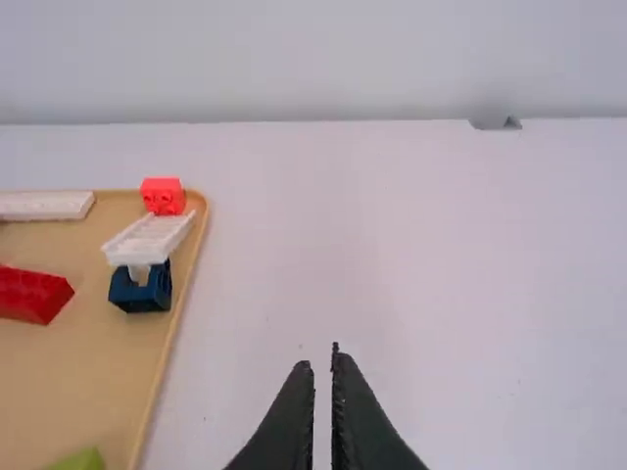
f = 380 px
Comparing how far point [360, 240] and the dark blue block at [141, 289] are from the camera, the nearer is the dark blue block at [141, 289].
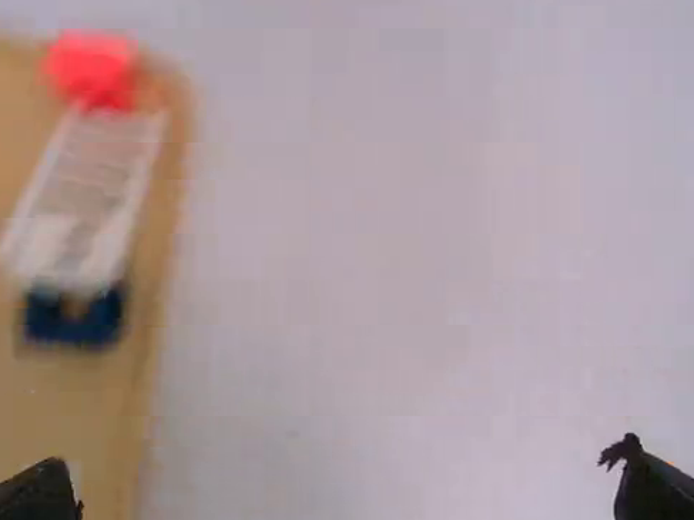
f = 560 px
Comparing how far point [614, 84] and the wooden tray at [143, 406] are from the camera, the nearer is the wooden tray at [143, 406].
